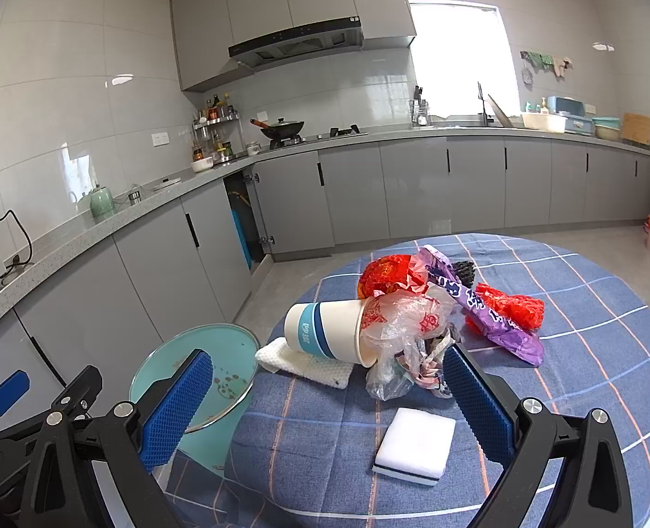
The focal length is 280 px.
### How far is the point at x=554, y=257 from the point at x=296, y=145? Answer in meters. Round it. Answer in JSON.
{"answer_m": 1.6}

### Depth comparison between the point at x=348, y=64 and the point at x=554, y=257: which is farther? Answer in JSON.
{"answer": "point at x=348, y=64"}

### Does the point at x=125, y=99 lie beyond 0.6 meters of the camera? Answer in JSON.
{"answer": true}

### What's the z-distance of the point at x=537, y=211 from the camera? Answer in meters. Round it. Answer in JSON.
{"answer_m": 1.6}

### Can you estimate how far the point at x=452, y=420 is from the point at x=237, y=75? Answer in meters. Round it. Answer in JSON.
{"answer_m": 2.4}

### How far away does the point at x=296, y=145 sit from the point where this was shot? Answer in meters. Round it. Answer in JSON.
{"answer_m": 1.7}

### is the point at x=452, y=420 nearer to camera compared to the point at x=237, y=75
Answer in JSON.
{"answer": true}

